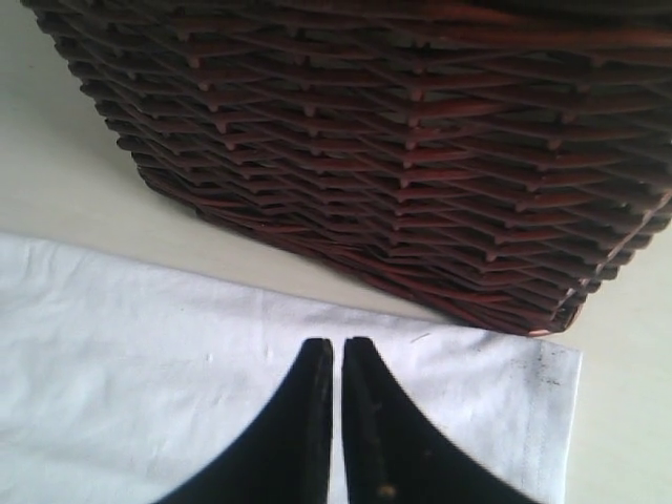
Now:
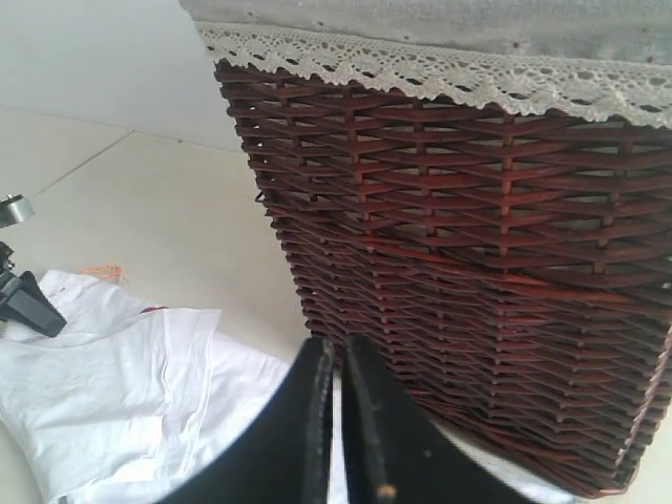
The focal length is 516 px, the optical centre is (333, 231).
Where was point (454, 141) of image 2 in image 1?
out of view
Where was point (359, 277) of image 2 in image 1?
[159, 51]
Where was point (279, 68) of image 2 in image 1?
out of view
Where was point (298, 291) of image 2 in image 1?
[84, 89]
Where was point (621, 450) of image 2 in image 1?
[570, 290]
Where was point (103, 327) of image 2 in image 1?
out of view
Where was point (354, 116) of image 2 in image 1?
out of view
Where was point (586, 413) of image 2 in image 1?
[532, 248]
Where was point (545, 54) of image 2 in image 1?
out of view
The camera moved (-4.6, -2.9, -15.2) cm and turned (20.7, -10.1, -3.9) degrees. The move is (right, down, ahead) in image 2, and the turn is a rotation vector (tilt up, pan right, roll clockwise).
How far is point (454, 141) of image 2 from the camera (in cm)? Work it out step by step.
Match in image 1: out of view, so can't triangulate
Estimated depth ≈ 25.5 cm
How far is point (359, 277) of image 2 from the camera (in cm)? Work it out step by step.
Match in image 1: (159, 51)
Lens distortion: small
Without the rotation = (159, 51) rotated by (-20.7, 10.1, 3.9) degrees = (268, 240)
Disparity in x = 268 - 359 = -91 px
Pixels from centre = 268 - 333 = -65 px
Depth = (focal length × move right - pixels from centre × move ahead) / disparity = (516 × (-4.6) - (-65) × (-15.2)) / (-91) = (-2373.6 - 988) / (-91) = -3361.6 / (-91) = 36.9 cm
